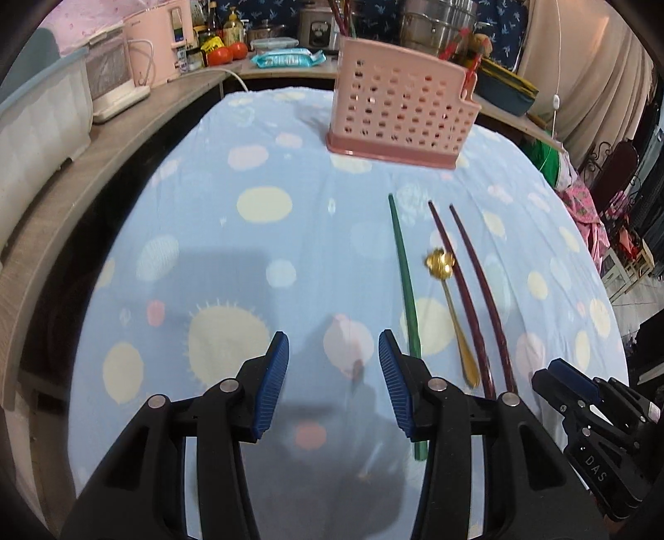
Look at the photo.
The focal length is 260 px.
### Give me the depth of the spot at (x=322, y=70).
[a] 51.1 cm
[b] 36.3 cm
[a]

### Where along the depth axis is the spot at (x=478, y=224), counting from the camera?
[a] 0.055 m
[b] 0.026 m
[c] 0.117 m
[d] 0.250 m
[d]

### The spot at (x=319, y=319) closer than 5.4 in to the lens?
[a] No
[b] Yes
[a]

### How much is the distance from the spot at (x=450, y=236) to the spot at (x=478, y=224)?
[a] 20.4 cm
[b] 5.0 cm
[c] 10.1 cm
[b]

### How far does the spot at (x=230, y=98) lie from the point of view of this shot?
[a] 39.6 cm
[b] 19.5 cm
[a]

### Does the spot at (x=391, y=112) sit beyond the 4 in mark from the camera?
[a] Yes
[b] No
[a]

